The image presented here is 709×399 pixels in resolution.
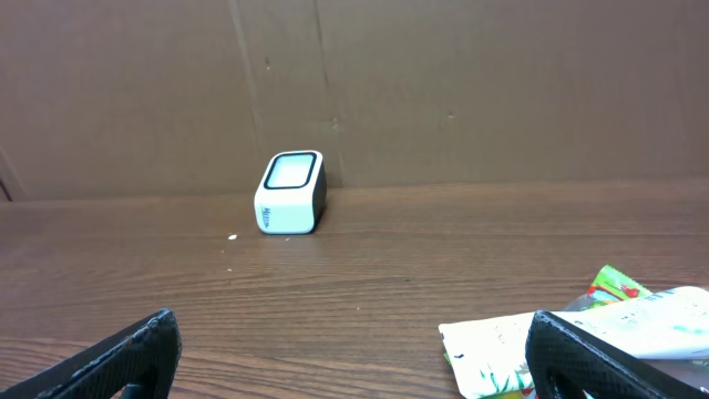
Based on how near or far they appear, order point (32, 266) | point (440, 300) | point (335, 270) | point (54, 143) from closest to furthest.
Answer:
point (440, 300)
point (335, 270)
point (32, 266)
point (54, 143)

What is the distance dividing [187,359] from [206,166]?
0.464m

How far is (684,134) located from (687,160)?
0.137ft

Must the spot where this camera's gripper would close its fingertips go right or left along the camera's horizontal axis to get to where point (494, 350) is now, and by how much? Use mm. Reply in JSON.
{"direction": "right", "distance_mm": 104}

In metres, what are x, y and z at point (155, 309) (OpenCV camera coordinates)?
(-0.225, 0.129, 0.411)

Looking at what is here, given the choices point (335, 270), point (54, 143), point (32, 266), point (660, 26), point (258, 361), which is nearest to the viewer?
point (258, 361)

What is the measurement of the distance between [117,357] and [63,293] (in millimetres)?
524

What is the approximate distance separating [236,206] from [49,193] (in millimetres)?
537

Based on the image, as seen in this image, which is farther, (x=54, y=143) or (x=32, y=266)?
(x=54, y=143)

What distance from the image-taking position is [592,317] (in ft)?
0.878

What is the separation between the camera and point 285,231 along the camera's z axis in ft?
1.737

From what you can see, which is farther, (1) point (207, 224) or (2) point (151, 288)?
(1) point (207, 224)

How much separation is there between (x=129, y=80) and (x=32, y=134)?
0.302 m

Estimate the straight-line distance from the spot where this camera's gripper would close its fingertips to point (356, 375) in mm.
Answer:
233

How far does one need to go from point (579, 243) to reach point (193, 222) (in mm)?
574

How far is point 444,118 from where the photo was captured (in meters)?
0.596

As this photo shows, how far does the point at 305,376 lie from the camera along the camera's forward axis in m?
0.304

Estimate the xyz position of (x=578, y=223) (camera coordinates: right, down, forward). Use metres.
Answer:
(0.291, 0.033, 0.456)

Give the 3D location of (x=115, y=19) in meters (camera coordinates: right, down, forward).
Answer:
(-0.423, -0.321, 0.640)

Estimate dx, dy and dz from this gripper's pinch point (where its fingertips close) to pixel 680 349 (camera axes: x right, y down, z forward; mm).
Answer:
(213, 63, 136)

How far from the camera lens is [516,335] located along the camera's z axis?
0.264 metres

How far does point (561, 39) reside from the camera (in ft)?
1.697

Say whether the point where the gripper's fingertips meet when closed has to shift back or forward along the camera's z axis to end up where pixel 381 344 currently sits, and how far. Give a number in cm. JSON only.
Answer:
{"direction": "forward", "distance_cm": 23.0}

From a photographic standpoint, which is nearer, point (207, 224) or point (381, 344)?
point (381, 344)

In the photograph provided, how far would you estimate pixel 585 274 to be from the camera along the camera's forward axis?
1.214 feet

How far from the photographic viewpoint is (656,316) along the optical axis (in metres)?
0.244

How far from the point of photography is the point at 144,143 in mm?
732
